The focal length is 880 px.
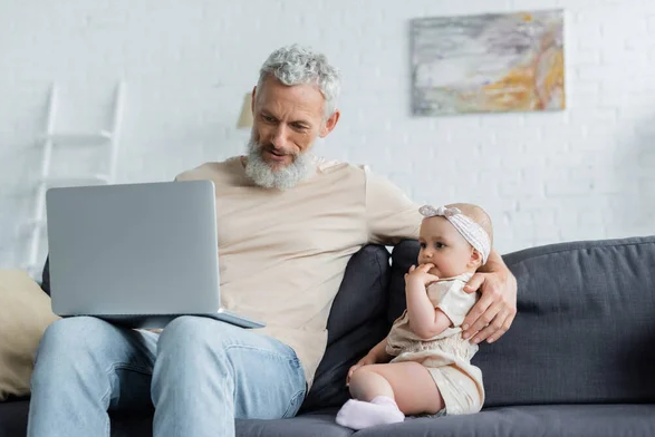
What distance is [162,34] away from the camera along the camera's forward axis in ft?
16.2

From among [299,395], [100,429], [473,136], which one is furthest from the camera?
[473,136]

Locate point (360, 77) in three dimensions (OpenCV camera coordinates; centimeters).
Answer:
(18, -76, 473)

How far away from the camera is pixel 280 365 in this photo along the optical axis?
76.2 inches

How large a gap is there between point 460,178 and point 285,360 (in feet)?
9.24

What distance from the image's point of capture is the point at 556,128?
15.0 ft

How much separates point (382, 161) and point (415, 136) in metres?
0.22

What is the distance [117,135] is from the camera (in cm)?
487

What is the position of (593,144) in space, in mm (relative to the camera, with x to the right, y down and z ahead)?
(1373, -384, 4540)

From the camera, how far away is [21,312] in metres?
2.15

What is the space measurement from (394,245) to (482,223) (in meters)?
0.30

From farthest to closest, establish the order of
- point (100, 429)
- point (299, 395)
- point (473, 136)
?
point (473, 136) > point (299, 395) > point (100, 429)

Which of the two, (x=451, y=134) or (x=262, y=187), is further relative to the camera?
(x=451, y=134)

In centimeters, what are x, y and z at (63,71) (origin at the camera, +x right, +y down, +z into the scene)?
(-151, -84, 501)

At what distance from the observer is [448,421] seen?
5.82 ft

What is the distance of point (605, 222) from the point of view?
14.7 ft

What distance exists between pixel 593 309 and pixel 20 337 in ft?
4.49

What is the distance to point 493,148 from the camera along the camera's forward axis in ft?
15.1

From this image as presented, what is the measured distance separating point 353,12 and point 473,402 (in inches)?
126

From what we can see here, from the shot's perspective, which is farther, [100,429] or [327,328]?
[327,328]

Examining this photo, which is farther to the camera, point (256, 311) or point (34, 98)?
point (34, 98)

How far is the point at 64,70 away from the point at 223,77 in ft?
3.09

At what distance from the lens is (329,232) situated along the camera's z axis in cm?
224
